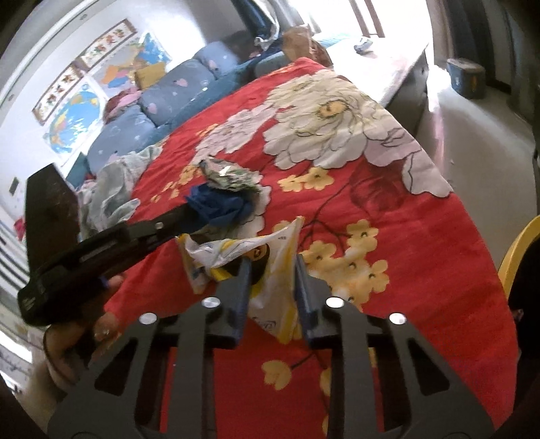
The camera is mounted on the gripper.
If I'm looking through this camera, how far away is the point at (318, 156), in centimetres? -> 18.3
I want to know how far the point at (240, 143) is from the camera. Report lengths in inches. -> 10.8
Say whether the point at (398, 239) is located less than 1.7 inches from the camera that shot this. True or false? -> False
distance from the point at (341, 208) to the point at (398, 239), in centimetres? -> 4.6
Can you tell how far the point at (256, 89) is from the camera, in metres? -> 0.437
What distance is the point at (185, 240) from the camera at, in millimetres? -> 157
